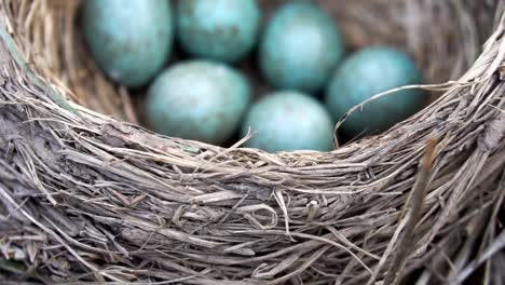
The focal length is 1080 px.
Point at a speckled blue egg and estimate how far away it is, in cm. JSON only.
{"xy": [198, 102], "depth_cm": 28.1}
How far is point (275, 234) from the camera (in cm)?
24.4
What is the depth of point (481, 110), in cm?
25.3
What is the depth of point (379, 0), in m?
0.327
